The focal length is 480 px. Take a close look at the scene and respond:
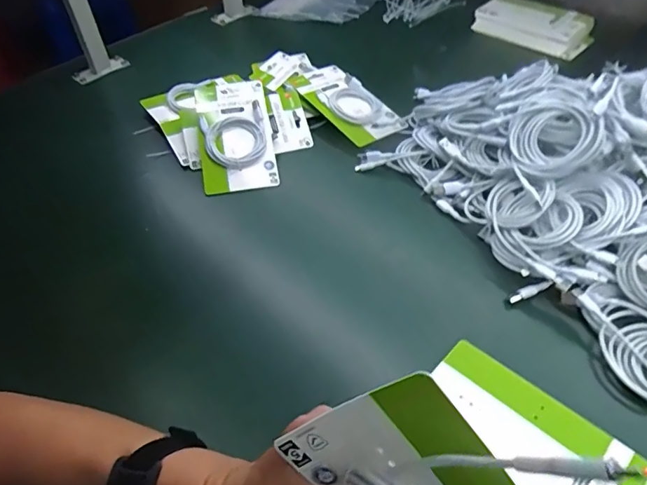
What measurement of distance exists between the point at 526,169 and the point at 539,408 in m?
0.254

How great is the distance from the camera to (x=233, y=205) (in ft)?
2.205

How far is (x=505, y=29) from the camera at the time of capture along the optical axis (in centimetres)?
83.0

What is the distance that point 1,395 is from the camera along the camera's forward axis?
354mm

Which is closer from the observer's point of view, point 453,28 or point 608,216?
point 608,216

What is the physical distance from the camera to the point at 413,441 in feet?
0.724

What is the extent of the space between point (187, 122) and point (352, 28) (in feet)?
1.384

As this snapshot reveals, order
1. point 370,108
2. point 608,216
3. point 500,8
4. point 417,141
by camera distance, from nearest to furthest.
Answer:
point 608,216
point 417,141
point 370,108
point 500,8

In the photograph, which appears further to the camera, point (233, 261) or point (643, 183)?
point (233, 261)

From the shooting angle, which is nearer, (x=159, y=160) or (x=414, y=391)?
(x=414, y=391)

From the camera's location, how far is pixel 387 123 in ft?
2.263

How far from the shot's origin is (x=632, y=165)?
0.498 m

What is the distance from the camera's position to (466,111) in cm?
63.4

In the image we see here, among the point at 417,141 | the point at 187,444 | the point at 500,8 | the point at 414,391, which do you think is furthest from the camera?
the point at 500,8

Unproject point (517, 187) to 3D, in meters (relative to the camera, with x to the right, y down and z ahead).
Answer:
(0.221, -0.063, 0.552)

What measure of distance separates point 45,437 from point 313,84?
0.583m

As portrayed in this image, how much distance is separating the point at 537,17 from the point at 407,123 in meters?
0.344

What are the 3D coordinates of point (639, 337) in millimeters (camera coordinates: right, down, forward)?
(291, 88, 451)

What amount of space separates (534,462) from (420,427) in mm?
55

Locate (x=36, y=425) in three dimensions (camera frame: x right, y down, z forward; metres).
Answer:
(-0.207, 0.131, 0.334)

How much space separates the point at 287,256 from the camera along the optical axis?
73.5 centimetres

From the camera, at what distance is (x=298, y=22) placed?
3.059 ft

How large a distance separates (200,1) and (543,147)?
0.830m
